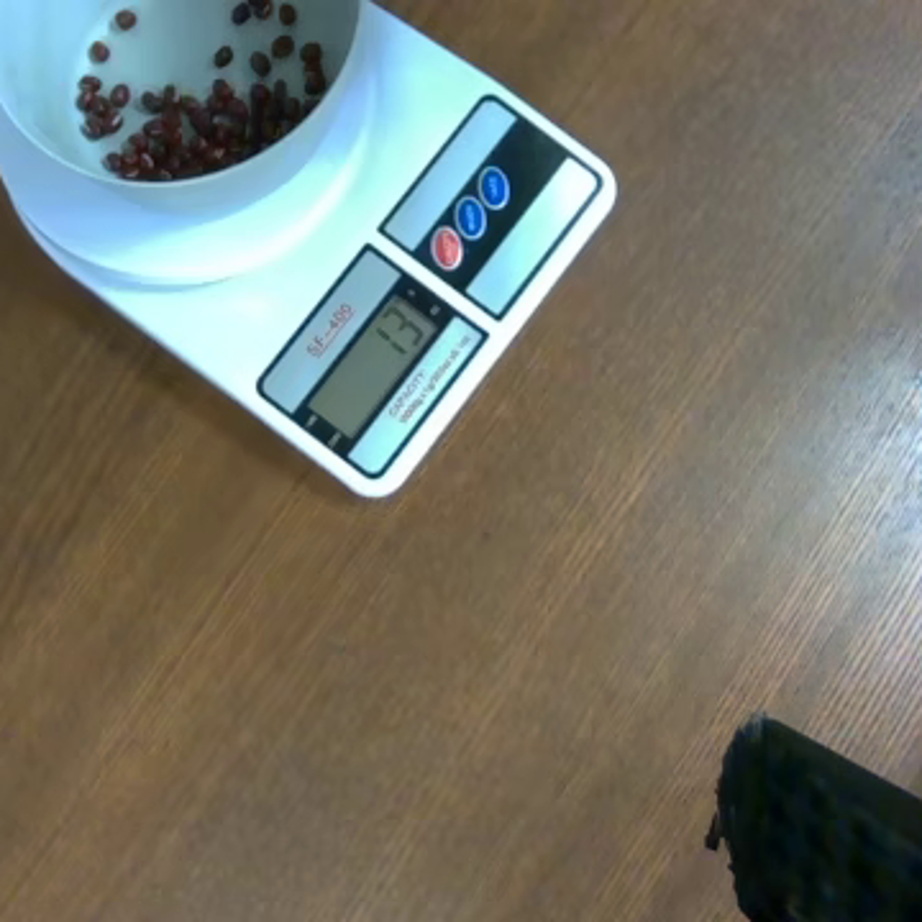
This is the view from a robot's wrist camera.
hand-frame displacement to the scale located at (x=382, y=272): right by 1 inch; up by 0 inches; forward by 9 inches
forward gap from the jaw tips along the tool axis to the blue MODE button located at (x=495, y=183): 10 inches
the blue MODE button located at (x=495, y=183) L/R of the fingertips: right
Aim at the blue MODE button located at (x=495, y=183) image vertical direction: up
